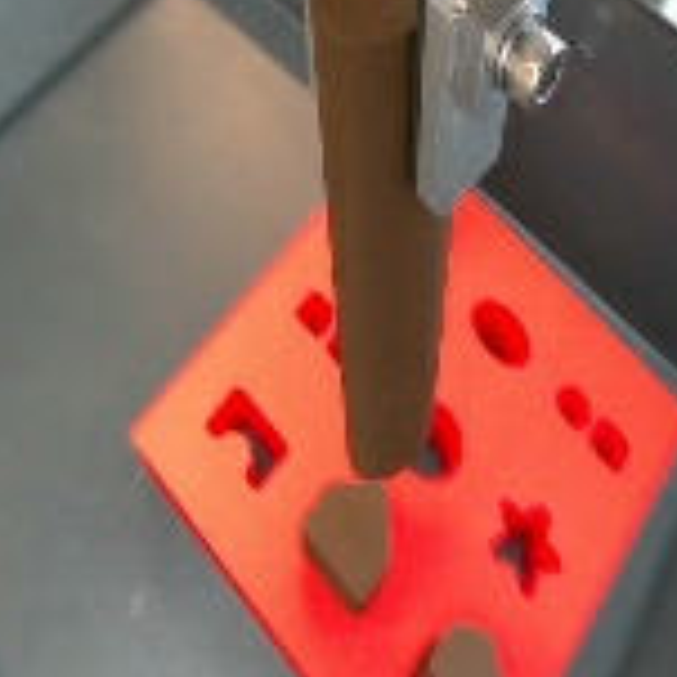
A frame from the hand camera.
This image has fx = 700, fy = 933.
Query: The spot at 20,446 to the spot at 661,634, how far, in centimetres? Number only.
Result: 38.8
Query: The spot at 562,132 to the spot at 499,311, how far, in centimetres? Number only.
Result: 10.4
Query: The spot at 114,526 to the spot at 634,302, how far, in centimetres? Number only.
Result: 35.3
